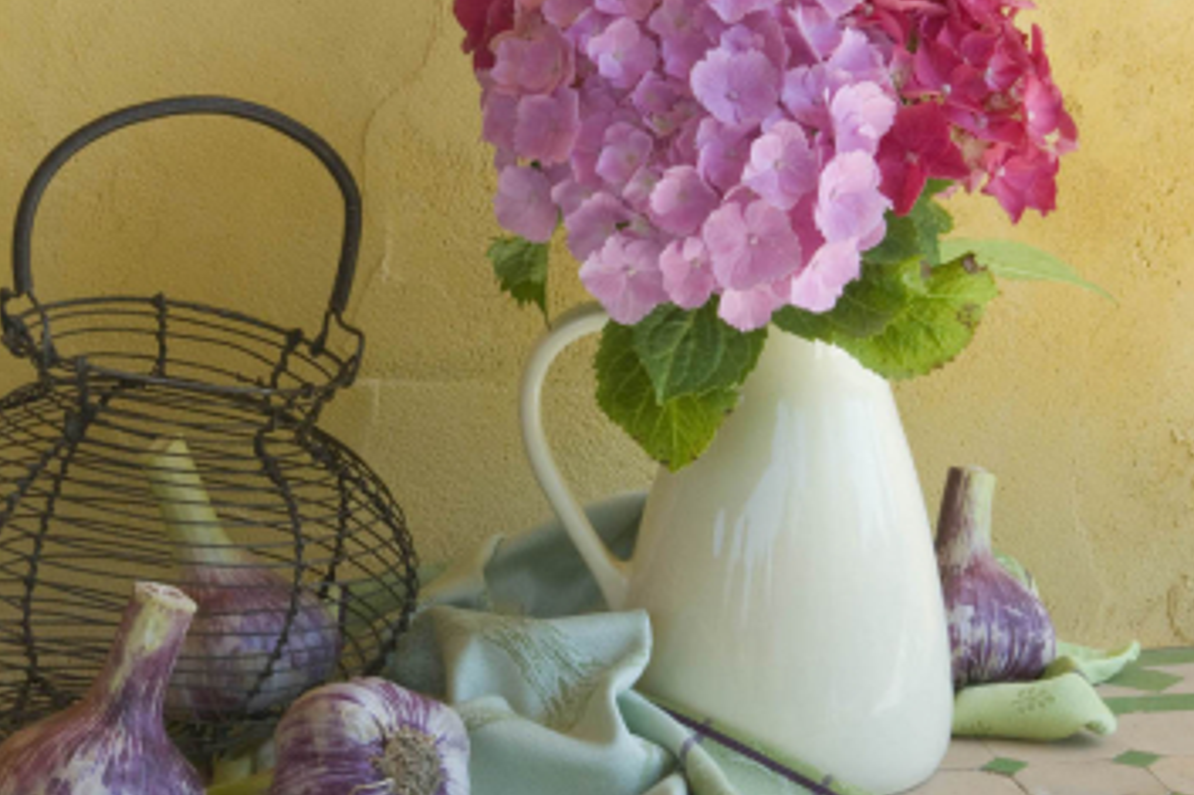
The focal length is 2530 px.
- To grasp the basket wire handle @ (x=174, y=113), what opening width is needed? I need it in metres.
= 0.088
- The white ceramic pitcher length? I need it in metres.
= 0.158
